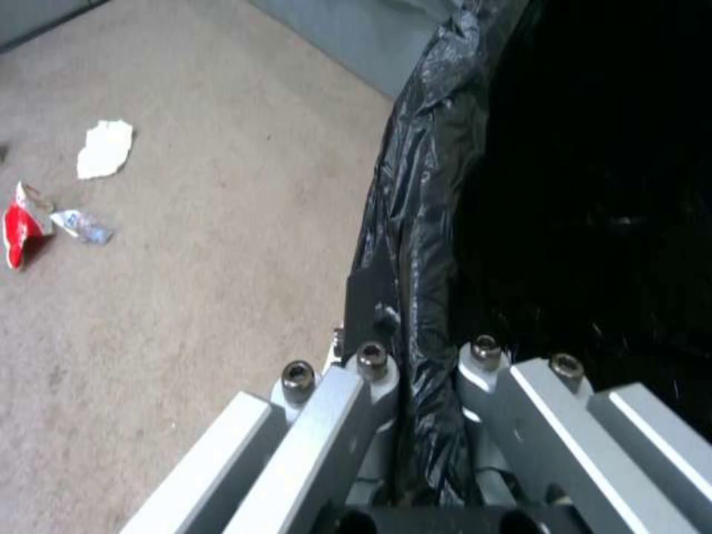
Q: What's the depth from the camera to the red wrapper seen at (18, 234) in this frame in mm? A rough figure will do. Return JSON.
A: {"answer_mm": 656}
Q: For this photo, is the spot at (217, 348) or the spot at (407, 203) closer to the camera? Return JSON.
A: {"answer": "spot at (407, 203)"}
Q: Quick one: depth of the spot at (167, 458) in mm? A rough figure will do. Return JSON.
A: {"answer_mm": 453}
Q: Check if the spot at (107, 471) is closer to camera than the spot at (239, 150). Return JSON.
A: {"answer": true}
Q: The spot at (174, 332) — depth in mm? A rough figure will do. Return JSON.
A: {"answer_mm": 549}
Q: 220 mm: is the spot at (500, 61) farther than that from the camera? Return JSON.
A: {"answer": false}
